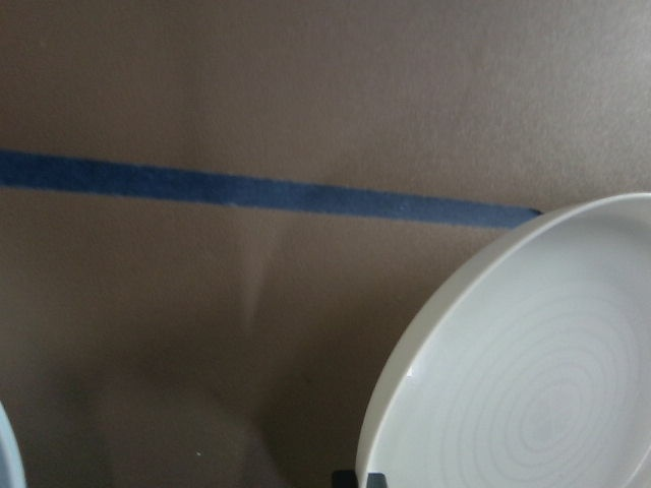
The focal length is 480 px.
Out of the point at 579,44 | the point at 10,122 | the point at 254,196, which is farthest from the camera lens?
the point at 579,44

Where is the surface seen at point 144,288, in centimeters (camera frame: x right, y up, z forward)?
(-5.9, -1.2, 15.7)

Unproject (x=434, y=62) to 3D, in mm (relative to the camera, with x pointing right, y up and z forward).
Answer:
(41, 72, 181)

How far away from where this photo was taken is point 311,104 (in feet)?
0.54

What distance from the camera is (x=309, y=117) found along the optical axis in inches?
6.55

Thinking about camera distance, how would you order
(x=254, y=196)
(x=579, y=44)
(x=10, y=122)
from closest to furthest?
(x=10, y=122), (x=254, y=196), (x=579, y=44)

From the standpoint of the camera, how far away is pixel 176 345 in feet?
0.54

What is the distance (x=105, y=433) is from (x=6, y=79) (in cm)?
11.3

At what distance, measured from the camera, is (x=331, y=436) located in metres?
0.19

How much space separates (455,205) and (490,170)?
0.02 meters

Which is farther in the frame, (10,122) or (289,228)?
(289,228)

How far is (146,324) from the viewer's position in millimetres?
159

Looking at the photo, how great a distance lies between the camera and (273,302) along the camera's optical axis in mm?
174

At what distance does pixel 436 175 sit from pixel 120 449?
15.3 cm

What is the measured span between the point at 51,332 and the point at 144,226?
44 mm

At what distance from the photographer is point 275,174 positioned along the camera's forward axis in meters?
0.17

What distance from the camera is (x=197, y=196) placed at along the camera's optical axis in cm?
15.9

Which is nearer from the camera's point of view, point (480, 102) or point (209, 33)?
point (209, 33)

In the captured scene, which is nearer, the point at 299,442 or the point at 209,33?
the point at 209,33

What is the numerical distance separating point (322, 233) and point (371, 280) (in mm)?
29

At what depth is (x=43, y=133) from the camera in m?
0.14

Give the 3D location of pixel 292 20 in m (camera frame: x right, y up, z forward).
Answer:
(-0.011, 0.077, 0.159)

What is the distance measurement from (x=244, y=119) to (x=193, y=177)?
2.5 centimetres
